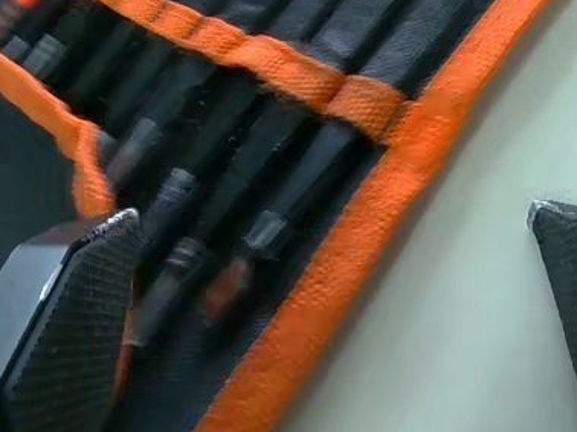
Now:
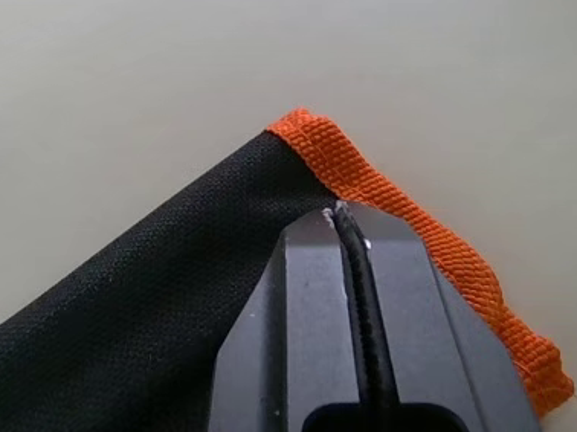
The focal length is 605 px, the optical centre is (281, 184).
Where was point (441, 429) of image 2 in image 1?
on the gripper
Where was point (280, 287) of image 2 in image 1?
on the gripper
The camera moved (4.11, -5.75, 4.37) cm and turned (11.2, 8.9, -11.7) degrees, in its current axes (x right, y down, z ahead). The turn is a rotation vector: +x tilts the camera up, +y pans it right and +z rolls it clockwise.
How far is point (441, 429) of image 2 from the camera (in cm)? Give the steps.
Same point in image 1: it moves with the camera, so can't triangulate
Depth ≈ 5.8 cm
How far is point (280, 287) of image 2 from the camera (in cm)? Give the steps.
Same point in image 1: it moves with the camera, so can't triangulate
Depth ≈ 7.0 cm
